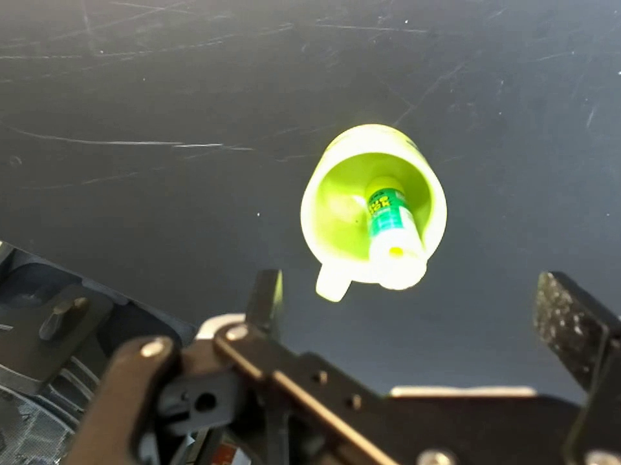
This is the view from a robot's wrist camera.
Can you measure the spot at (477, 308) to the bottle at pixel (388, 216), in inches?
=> About 6.6in.
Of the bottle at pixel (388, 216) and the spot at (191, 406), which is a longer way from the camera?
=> The bottle at pixel (388, 216).
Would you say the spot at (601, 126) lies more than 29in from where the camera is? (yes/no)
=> No.
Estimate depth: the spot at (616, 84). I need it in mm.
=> About 327mm.
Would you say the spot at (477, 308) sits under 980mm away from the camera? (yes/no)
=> Yes.
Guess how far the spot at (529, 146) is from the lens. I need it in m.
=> About 0.348m.
